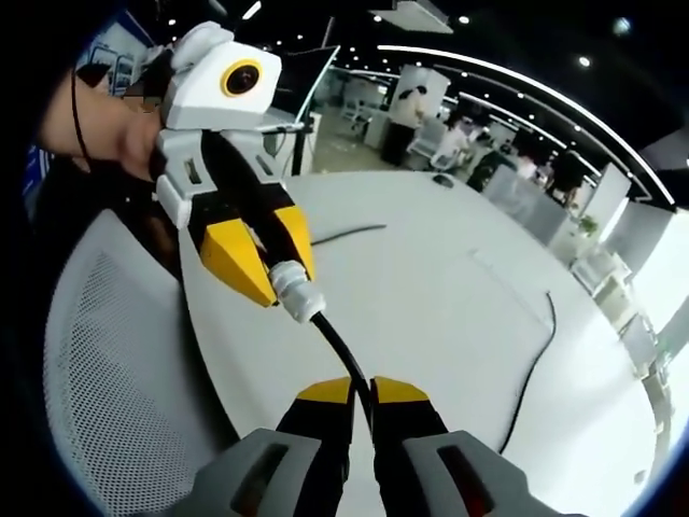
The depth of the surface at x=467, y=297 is 39.8 centimeters.
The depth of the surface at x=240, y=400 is 19.3 centimeters.
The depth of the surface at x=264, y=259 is 11.8 centimeters.
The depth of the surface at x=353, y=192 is 59.7 centimeters.
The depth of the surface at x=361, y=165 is 294.9 centimeters.
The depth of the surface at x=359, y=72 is 380.4 centimeters.
